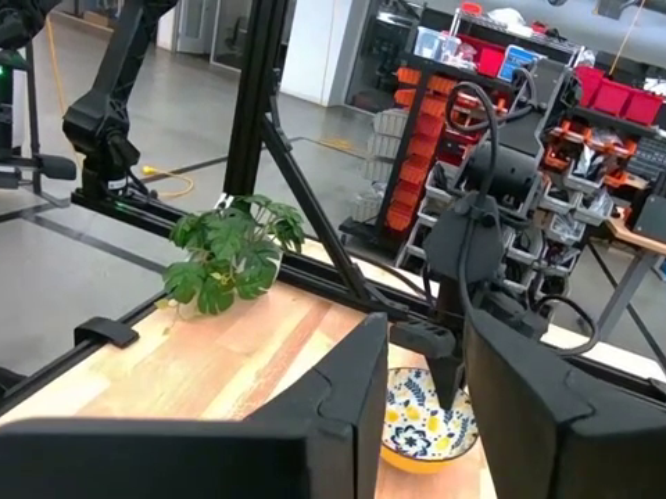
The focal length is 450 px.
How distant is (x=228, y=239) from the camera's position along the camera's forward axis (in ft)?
1.933

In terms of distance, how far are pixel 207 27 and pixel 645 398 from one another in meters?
6.365

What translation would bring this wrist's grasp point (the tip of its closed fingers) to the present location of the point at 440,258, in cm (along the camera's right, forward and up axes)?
(7.0, 26.5, 1.2)

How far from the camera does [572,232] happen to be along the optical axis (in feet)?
6.468

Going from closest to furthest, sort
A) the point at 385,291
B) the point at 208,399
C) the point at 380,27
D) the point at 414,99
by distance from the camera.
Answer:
the point at 208,399 → the point at 385,291 → the point at 414,99 → the point at 380,27

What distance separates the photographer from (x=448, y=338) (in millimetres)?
397

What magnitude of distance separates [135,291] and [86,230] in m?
0.632

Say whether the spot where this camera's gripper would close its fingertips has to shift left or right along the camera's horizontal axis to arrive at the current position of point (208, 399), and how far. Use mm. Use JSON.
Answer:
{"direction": "left", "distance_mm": 144}

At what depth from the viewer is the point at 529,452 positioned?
66mm

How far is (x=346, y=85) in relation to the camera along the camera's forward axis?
547.3 cm

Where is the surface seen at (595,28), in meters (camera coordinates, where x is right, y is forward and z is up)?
(2.648, 4.266, 2.236)

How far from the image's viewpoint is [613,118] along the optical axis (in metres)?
1.791

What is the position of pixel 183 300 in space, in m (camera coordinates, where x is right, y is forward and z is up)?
(-0.178, 0.561, -0.061)

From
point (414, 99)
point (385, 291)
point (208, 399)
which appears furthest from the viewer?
point (414, 99)

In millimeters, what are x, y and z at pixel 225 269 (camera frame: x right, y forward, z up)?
(-133, 578, -25)

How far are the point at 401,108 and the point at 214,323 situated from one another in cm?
257.7

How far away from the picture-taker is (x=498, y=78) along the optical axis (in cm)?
234.0

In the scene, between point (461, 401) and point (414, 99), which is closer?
point (461, 401)

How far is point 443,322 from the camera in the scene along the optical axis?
0.412 metres

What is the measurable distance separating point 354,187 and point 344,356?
3.753 metres

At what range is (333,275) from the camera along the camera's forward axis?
0.710 meters

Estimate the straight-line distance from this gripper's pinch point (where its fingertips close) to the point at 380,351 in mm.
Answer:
28

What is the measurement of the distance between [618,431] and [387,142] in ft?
9.326

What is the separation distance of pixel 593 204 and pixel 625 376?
155.1cm

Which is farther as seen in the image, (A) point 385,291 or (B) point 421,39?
(B) point 421,39

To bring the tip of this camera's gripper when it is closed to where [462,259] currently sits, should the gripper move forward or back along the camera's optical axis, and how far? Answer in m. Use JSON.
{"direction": "forward", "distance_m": 0.254}
